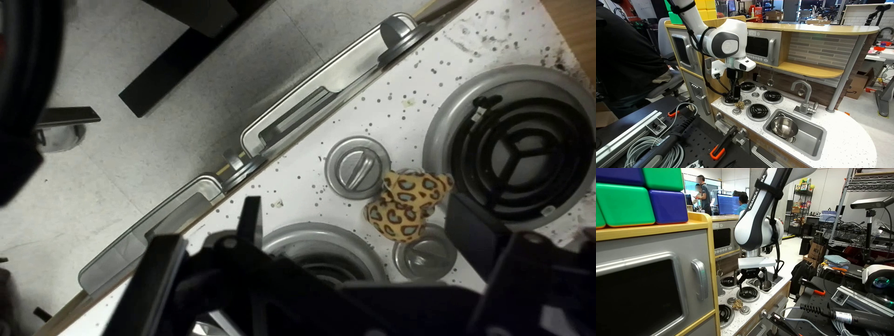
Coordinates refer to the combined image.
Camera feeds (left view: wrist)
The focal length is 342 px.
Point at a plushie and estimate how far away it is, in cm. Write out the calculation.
Location: (402, 206)
Edges: (382, 235), (425, 172)
Size in the image = √((425 - 382)² + (235 - 172)²) = 76 px
Real size ≈ 5.7 cm
Depth = focal length · real size / size in the image = 342 · 5.7 / 76 = 25.7 cm
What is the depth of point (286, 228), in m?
0.29
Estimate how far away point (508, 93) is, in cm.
24.3
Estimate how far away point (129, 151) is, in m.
0.87
